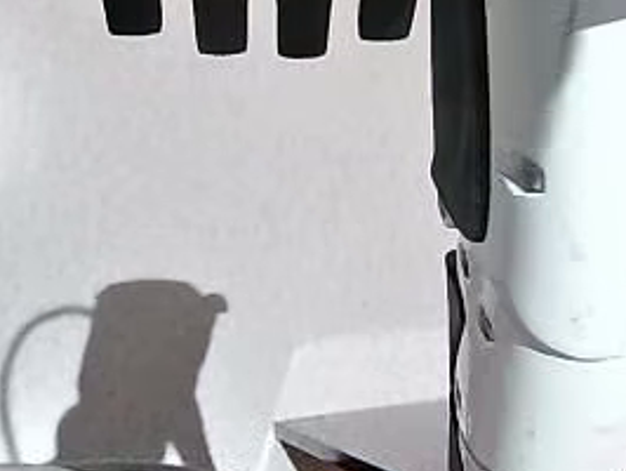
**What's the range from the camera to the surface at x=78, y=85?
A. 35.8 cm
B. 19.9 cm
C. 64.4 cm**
C.

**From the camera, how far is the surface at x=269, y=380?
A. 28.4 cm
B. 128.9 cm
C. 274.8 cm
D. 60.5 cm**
D.

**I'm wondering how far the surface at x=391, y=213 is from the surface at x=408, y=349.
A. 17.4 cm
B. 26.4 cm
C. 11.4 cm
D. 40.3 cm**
C.

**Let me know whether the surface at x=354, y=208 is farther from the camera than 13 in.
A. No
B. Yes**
B.

